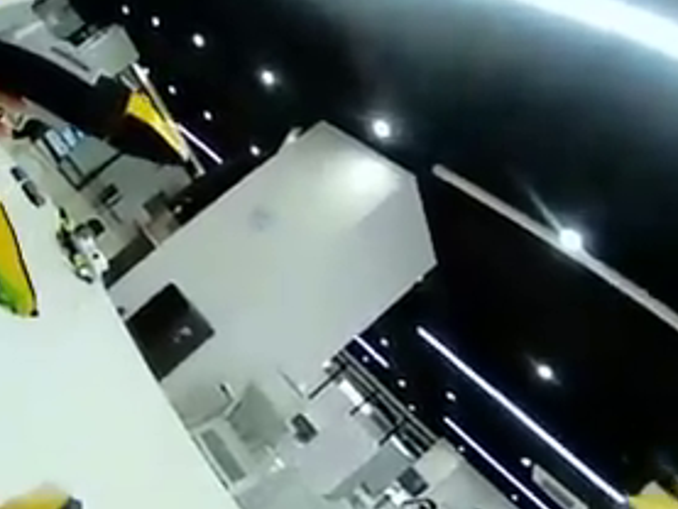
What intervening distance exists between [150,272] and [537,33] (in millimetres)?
2799

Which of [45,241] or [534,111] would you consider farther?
[534,111]

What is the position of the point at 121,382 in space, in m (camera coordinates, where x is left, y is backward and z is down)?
(0.543, -1.177, 0.320)

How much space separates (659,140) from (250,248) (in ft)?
8.43

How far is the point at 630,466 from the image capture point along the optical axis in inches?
162.43

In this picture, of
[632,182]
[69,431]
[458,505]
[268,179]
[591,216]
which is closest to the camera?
[69,431]

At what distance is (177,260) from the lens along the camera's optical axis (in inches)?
132.03

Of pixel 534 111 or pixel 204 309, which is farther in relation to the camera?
pixel 204 309

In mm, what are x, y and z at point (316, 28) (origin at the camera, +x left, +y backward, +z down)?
(167, -3630, -1711)

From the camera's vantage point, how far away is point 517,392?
16.286 ft

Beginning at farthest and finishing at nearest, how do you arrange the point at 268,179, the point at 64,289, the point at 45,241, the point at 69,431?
the point at 268,179, the point at 45,241, the point at 64,289, the point at 69,431

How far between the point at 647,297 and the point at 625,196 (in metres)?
0.59

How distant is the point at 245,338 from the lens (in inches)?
126.39

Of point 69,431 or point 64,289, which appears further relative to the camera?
point 64,289

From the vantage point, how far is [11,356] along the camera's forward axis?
0.71 meters

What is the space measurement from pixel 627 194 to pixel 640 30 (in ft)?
4.58

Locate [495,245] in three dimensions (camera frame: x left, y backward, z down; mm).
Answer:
(-1247, -3979, -67)

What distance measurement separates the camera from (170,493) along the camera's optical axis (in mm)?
910

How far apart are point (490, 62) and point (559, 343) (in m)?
2.50

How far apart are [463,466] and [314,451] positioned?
3.73 metres

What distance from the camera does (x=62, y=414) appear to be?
74.1 centimetres

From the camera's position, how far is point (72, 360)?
0.97 meters

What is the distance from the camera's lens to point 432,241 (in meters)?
4.21
